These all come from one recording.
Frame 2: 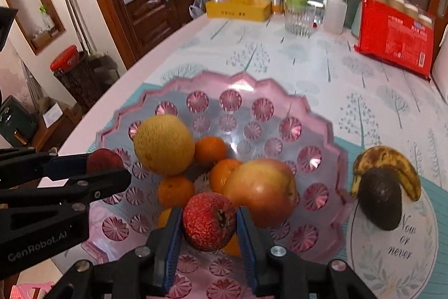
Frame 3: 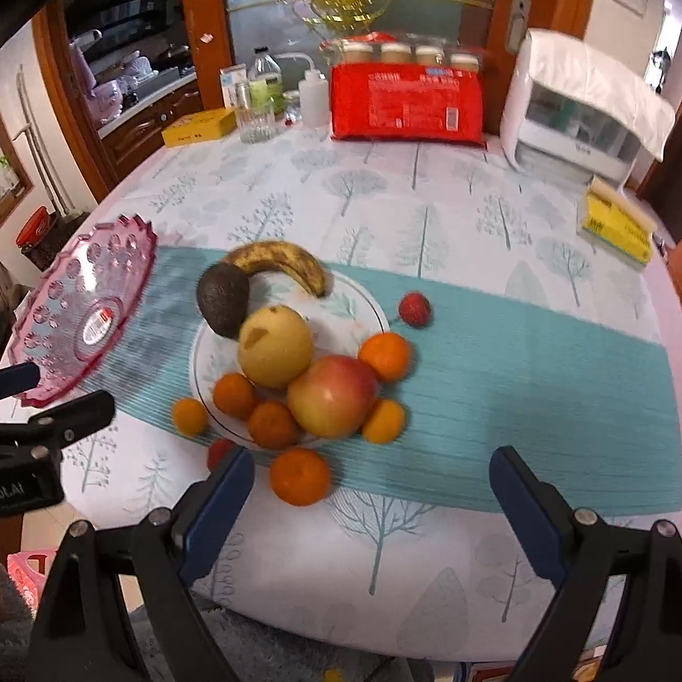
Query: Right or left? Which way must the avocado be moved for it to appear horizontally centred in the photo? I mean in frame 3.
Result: right
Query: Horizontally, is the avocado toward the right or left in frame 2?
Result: right
